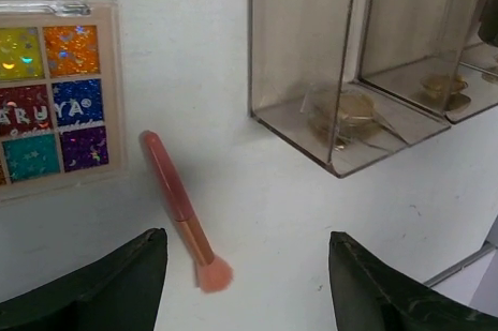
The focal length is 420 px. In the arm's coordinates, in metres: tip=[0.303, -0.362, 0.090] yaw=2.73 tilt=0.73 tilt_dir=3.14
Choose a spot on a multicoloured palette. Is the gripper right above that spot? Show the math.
Multicoloured palette: at (23, 111)
Where the gripper would land: (157, 162)
Offset right in the picture ≈ -0.046 m
Offset up in the picture ≈ 0.039 m
Picture right, in the arm's axes = (cos(yaw), sin(yaw)) = (cos(2.73), sin(2.73)) = (-0.916, 0.400)
Picture up, in the arm's axes = (-sin(yaw), cos(yaw)) = (-0.400, -0.916)
Move = offset right · picture right + offset up · picture up = -0.046 · (-0.916, 0.400) + 0.039 · (-0.400, -0.916) = (0.027, -0.054) m
Target = tip + move = (0.303, -0.362) + (0.027, -0.054) = (0.330, -0.416) m
Length of the move = √(0.027² + (-0.054)²) = 0.060 m
Lined up (within 0.02 m)? 0.060 ≥ 0.02, so no
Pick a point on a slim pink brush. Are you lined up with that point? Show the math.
Slim pink brush: at (216, 273)
Where the gripper would land: (157, 162)
Offset right in the picture ≈ 0.025 m
Offset up in the picture ≈ -0.086 m
Picture right, in the arm's axes = (cos(yaw), sin(yaw)) = (cos(2.73), sin(2.73)) = (-0.916, 0.400)
Picture up, in the arm's axes = (-sin(yaw), cos(yaw)) = (-0.400, -0.916)
Move = offset right · picture right + offset up · picture up = 0.025 · (-0.916, 0.400) + (-0.086) · (-0.400, -0.916) = (0.011, 0.089) m
Target = tip + move = (0.303, -0.362) + (0.011, 0.089) = (0.314, -0.273) m
Length of the move = √(0.011² + 0.089²) = 0.090 m
Lined up (within 0.02 m)? 0.090 ≥ 0.02, so no
